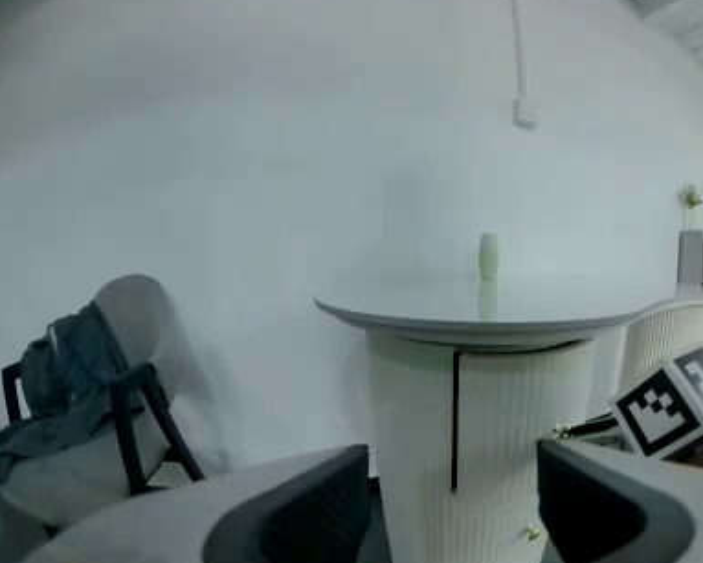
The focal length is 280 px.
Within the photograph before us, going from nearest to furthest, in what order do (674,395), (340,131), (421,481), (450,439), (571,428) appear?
(674,395), (571,428), (450,439), (421,481), (340,131)

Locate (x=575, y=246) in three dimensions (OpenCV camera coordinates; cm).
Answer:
(79.8, -14.6, 78.0)

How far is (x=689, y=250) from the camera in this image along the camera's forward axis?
28.04 inches

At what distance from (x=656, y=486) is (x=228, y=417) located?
3.151 ft

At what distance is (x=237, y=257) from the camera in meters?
0.773

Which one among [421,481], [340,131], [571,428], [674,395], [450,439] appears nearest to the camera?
[674,395]

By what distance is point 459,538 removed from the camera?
318mm

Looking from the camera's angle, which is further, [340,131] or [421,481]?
[340,131]

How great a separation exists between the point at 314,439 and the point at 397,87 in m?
1.098

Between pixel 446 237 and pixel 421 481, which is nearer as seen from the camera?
pixel 421 481

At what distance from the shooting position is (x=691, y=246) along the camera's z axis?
0.700 meters

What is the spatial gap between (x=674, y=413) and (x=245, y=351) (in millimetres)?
879

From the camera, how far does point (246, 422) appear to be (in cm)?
80.2

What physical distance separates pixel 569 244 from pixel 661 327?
0.444 meters

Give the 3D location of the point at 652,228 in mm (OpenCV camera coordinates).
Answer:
(1354, -293, 774)

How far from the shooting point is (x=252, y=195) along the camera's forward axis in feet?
2.504

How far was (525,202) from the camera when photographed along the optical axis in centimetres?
76.9

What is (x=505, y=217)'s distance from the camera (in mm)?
772

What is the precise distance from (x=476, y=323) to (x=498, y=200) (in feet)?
2.426

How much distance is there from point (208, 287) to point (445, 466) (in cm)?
73.0

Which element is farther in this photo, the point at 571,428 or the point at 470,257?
the point at 470,257

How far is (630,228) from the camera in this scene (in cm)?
77.5

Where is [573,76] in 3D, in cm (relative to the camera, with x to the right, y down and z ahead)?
(81.4, -88.7, 73.7)
